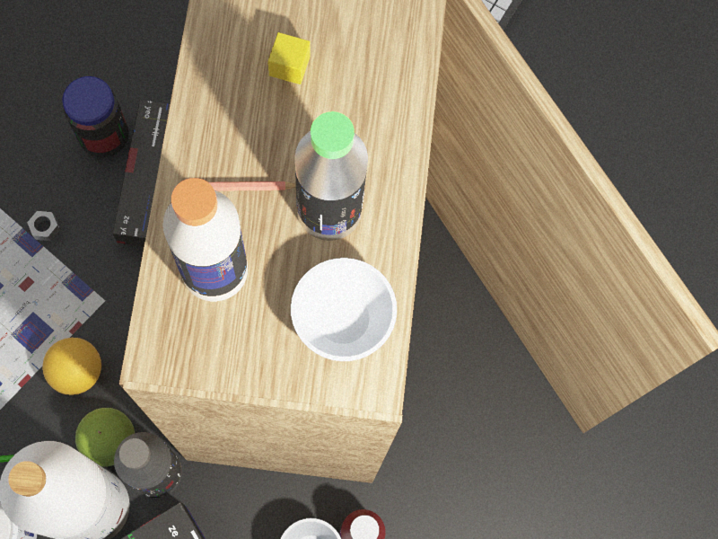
Work out how far the pencil at <252, 186> is from the camera's viewpoint.
=> 0.93 meters
Report the depth value at the ball at <72, 366>.
=> 1.28 meters
Looking at this photo, what's the depth of the bottle at <205, 240>?
=> 0.78 meters
Depth order question: does the spot at <692, 239> come after the spot at <321, 39> going away from the camera?
=> Yes
